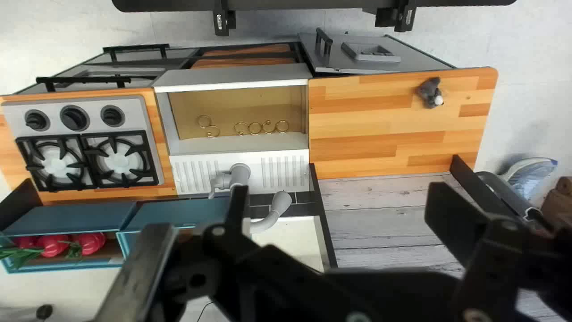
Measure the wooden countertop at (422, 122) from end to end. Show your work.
Actual span ~ 42.6 cm
Opposite edges: (309, 129), (487, 118)
Span in the image = sqrt((487 - 309)**2 + (129 - 118)**2) = 178 px
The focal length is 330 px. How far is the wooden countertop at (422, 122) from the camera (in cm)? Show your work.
Depth = focal length * actual span / span in the image = 330 * 42.6 / 178 = 79.0 cm
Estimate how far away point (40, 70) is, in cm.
126.1
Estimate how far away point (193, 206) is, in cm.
79.5
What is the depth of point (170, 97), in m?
0.785
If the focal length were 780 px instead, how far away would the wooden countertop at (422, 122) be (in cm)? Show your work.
Depth = focal length * actual span / span in the image = 780 * 42.6 / 178 = 186.7 cm
